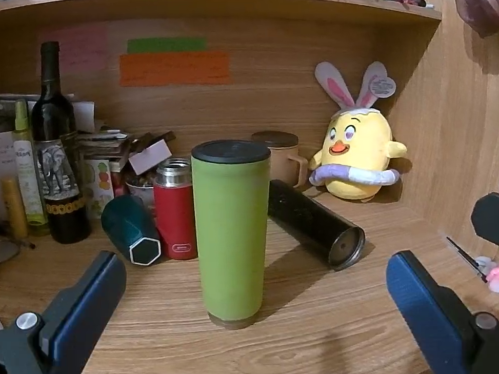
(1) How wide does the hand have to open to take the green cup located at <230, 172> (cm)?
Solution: ~5.9cm.
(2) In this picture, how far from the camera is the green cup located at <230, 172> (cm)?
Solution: ~23.5cm.
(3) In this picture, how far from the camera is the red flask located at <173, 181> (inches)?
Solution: ~14.7in.
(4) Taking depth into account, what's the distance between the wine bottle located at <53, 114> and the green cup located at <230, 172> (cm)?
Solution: ~30.1cm.
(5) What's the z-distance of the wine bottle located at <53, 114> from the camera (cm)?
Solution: ~36.5cm.
